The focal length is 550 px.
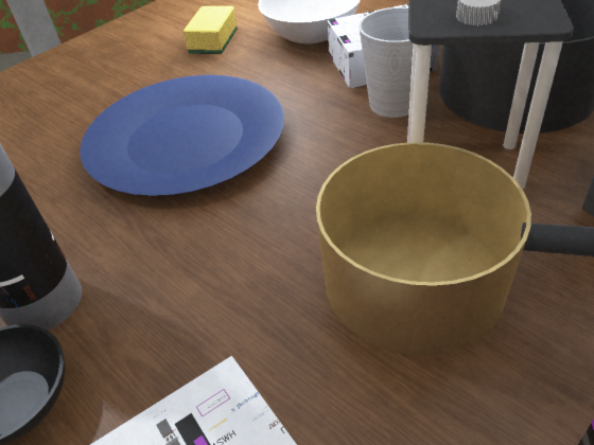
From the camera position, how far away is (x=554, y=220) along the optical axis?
0.557 meters

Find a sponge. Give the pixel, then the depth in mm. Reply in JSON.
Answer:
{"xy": [210, 30], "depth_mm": 855}

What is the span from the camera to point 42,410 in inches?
16.41

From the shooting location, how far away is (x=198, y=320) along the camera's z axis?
0.508 meters

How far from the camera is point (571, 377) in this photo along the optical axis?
43.6 centimetres

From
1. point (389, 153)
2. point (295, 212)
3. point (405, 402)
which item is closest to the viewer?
point (405, 402)

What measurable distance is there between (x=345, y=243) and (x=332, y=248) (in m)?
0.128

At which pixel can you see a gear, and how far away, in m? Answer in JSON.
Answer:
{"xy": [478, 7], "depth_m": 0.484}

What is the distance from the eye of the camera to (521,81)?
58.4cm

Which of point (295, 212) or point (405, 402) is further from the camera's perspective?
point (295, 212)

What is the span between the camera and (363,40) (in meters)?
0.655

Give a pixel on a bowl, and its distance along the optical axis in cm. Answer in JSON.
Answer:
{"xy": [2, 386], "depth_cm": 47.1}

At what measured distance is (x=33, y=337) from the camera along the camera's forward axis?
47.6 cm

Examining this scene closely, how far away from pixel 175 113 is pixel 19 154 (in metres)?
0.212

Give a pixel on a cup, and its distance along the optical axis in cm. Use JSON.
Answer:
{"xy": [387, 60], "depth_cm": 64.7}

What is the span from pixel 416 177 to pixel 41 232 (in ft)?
1.134

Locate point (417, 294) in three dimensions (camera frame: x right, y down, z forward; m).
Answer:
(0.087, 0.052, 0.403)

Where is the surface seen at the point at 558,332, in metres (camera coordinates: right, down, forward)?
(0.219, 0.092, 0.466)

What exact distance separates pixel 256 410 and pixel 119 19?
830 millimetres

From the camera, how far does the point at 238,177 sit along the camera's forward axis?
652 mm

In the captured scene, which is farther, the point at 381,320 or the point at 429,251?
the point at 429,251
